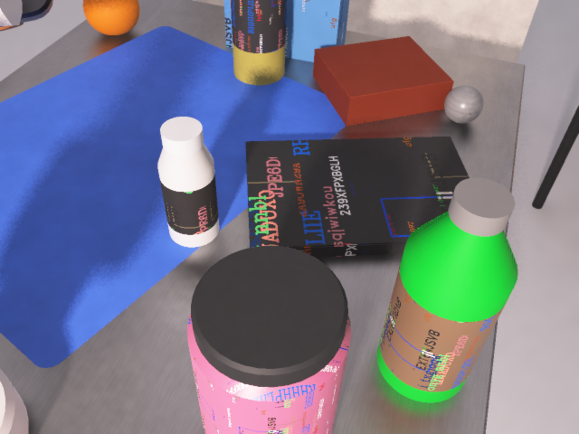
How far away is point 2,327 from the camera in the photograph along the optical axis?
0.40 m

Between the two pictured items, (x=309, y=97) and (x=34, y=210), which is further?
(x=309, y=97)

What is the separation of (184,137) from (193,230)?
0.09 metres

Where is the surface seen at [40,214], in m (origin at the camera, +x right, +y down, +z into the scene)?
(-0.216, -0.002, 0.480)

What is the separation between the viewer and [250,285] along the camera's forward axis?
27.8 centimetres

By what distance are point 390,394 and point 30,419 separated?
0.767 feet

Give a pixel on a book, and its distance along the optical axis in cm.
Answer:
[348, 192], 49.4 cm

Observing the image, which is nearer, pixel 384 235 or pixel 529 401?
pixel 384 235

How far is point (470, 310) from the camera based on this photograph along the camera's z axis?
29.5 cm

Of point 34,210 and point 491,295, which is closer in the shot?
point 491,295

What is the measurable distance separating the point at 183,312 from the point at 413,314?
179 mm

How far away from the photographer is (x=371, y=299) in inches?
16.84

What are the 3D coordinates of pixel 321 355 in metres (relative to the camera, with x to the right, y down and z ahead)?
(0.015, 0.063, 0.253)

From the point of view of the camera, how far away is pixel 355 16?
0.95 meters

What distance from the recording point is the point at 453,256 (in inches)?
11.34

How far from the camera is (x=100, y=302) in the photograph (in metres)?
0.42

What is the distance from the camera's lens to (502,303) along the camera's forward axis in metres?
0.30

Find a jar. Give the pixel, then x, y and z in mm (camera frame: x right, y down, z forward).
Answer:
(269,343), at (-9, 58, 255)

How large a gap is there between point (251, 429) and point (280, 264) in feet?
0.28
